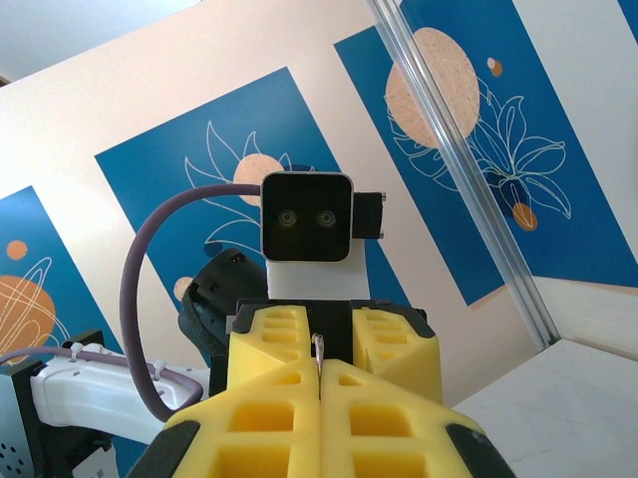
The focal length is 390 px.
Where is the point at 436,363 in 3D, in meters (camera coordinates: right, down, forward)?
(0.035, 0.037, 0.116)

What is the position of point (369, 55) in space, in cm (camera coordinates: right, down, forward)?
(10.9, -38.2, 81.0)

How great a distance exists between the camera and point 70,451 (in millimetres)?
366

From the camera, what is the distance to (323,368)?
0.084 meters

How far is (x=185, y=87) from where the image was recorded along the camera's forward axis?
2.500ft

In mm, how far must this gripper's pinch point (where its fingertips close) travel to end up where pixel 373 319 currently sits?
56

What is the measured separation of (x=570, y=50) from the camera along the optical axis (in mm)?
499

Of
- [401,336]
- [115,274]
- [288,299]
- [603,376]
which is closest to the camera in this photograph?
[401,336]

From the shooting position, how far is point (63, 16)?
2.771ft

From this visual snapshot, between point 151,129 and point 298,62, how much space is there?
32.2 cm

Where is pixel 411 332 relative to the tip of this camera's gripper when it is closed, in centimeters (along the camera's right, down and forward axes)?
(3.0, -0.3, 3.6)

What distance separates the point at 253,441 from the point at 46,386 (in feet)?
1.172

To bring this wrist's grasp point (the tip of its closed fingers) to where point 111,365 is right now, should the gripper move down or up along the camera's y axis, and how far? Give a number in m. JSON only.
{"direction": "down", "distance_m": 0.078}

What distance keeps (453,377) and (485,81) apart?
582 mm

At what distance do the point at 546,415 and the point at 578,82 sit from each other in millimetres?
495

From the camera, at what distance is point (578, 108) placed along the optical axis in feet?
1.729

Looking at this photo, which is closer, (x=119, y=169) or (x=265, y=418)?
(x=265, y=418)

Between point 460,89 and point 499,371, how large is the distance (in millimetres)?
589

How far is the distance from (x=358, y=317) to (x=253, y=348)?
0.159ft

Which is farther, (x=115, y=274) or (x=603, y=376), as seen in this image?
(x=115, y=274)

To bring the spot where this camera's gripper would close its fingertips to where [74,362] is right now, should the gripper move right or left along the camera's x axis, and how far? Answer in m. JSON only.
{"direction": "left", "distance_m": 0.217}

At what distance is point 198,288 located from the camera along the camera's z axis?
0.254m

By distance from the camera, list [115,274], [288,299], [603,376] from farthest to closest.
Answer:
[115,274], [603,376], [288,299]

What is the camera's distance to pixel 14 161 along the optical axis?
28.29 inches

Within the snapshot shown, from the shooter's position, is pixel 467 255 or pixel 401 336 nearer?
pixel 401 336

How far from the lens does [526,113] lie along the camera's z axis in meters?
0.612

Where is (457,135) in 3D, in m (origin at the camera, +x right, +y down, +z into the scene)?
(0.287, -0.212, 0.801)
